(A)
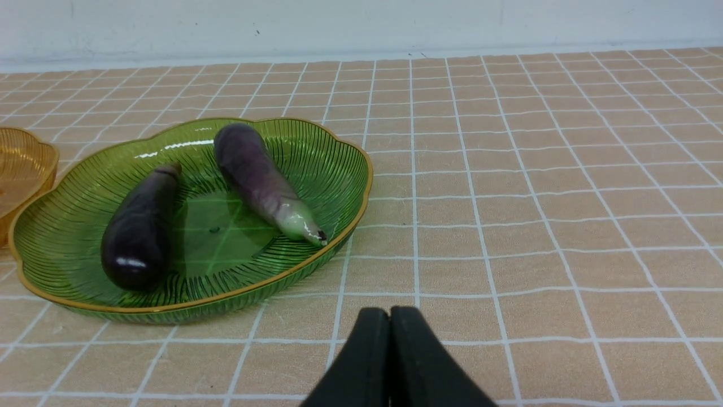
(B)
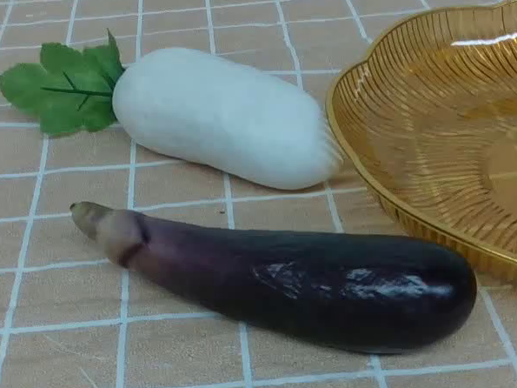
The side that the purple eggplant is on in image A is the left.
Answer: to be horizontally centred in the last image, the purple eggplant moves left.
